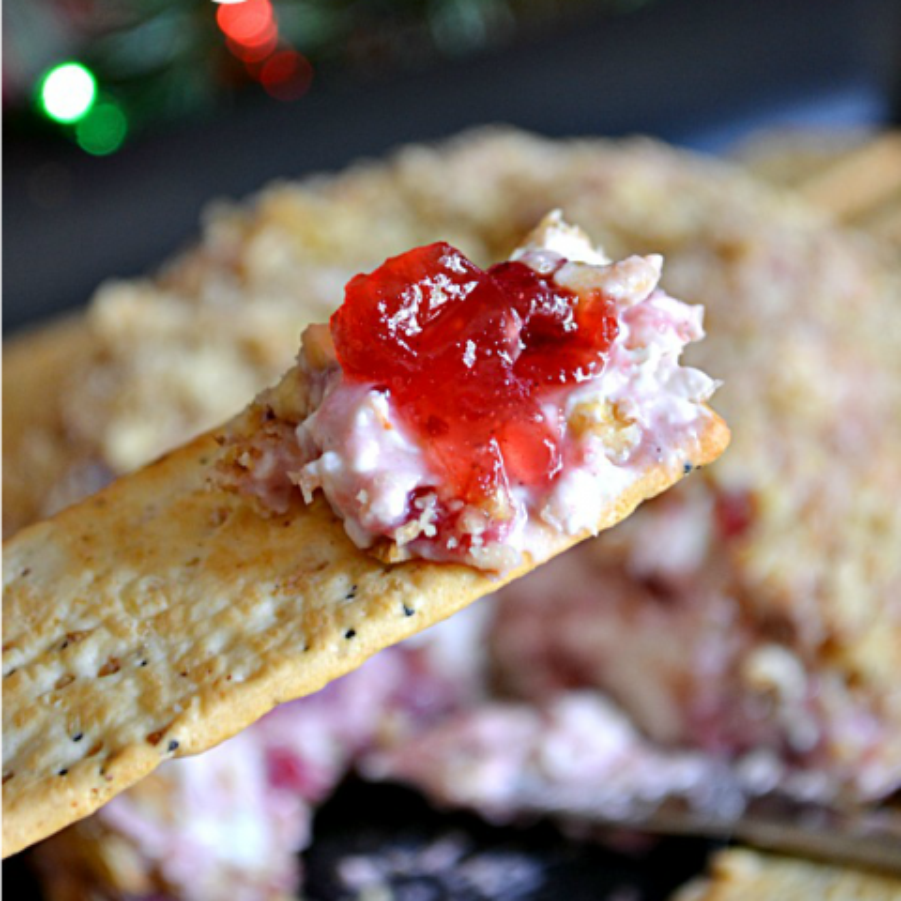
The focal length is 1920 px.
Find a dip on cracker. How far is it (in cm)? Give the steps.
Pixel: (485, 400)
Endpoints: (229, 475), (702, 333)
Span in the image = √((702 - 229)² + (475 - 333)²) = 494 px
Actual span ≈ 3.7 cm
Distance from the camera = focal length · actual span / span in the image = 1920 · 3.7 / 494 = 14.4 cm
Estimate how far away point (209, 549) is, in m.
0.151
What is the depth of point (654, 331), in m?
0.146
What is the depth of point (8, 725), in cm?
14.3
